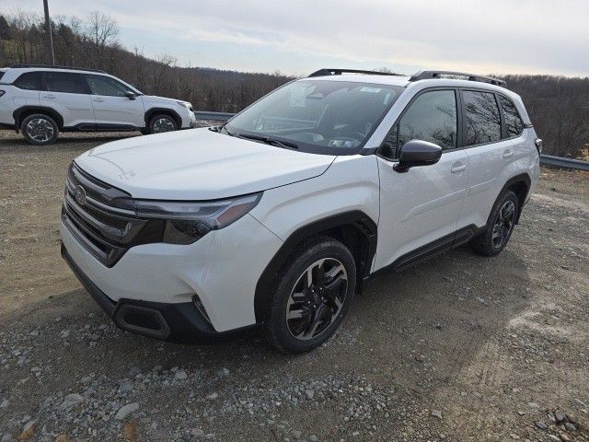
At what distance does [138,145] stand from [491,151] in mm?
3135

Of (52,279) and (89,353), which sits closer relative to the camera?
(89,353)

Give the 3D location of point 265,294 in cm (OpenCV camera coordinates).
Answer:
(-16, 41, 241)

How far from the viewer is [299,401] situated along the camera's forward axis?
98.7 inches

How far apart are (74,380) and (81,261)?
695 mm

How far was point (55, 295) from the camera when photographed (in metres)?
3.44

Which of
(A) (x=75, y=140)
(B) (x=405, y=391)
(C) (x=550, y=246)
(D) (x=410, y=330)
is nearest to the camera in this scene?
(B) (x=405, y=391)

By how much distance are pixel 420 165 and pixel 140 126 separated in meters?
9.59

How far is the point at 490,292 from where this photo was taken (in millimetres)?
4070

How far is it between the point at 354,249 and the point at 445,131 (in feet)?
4.58

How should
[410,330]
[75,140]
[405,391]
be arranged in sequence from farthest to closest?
[75,140] > [410,330] > [405,391]

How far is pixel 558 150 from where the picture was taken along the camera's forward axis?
4422 cm

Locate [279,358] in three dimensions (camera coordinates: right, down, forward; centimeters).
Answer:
(-10, 90, 285)

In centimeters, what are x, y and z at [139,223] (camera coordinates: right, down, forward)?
(-79, 1, 220)

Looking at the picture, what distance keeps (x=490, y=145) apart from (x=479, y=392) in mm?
2360

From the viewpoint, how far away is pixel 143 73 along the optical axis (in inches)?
1163

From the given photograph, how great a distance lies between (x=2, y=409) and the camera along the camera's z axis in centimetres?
232

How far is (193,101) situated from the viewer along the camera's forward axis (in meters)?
29.0

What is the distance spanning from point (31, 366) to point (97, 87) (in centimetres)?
925

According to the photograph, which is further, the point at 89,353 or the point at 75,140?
the point at 75,140

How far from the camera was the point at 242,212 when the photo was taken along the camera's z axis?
2.22 metres

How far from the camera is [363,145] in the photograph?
2932 mm
